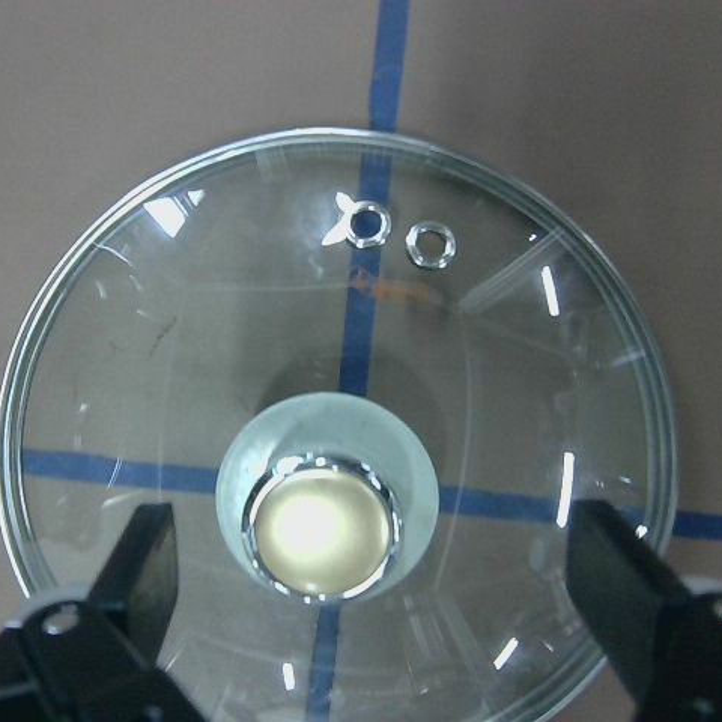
the lid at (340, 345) offset above or below gripper aim (wrist camera) ... 1.0 inches up
forward end effector travel left to the lid ... 3.8 inches
